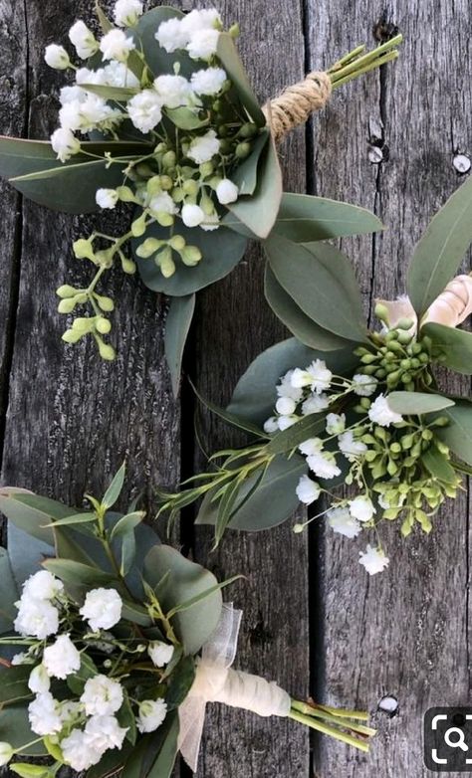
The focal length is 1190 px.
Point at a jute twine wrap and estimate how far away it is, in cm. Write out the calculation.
Pixel: (297, 103)
Edge pixels: (270, 126), (329, 77)
Size in the image = sqrt((329 - 270)^2 + (126 - 77)^2) = 77 px
Physical size: about 2.4 cm
Depth = focal length * physical size / size in the image = 1190 * 2.4 / 77 = 37.1 cm
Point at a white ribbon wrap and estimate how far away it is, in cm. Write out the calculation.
Pixel: (224, 687)
Edge pixels: (190, 767), (240, 612)
Size in the image = sqrt((240 - 190)^2 + (767 - 612)^2) = 163 px
Physical size: about 4.9 cm
Depth = focal length * physical size / size in the image = 1190 * 4.9 / 163 = 35.8 cm
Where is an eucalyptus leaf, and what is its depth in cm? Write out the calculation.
Pixel: (322, 219)
Edge pixels: (277, 216), (381, 223)
Size in the image = sqrt((381 - 277)^2 + (223 - 216)^2) = 104 px
Physical size: about 3.0 cm
Depth = focal length * physical size / size in the image = 1190 * 3.0 / 104 = 34.3 cm
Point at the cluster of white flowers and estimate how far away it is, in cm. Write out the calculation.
Pixel: (336, 443)
Edge pixels: (314, 361), (371, 574)
Size in the image = sqrt((371 - 314)^2 + (574 - 361)^2) = 220 px
Physical size: about 6.4 cm
Depth = focal length * physical size / size in the image = 1190 * 6.4 / 220 = 34.6 cm
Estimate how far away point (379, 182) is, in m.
0.408
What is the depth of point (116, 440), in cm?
37.6
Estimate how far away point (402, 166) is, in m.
0.410
